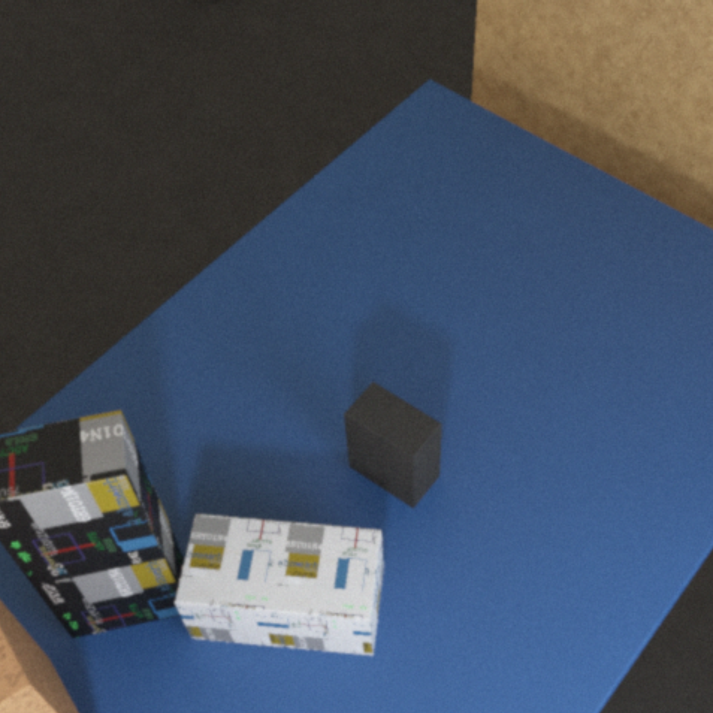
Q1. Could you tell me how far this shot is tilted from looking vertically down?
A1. 35°

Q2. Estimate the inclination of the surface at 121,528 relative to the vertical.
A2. 0°

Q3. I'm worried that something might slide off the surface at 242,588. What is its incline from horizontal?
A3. 0°

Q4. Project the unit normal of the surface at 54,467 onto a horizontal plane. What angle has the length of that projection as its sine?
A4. 0°

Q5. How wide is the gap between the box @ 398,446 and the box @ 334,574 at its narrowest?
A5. 58 mm

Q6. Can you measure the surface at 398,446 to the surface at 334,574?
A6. 110 mm

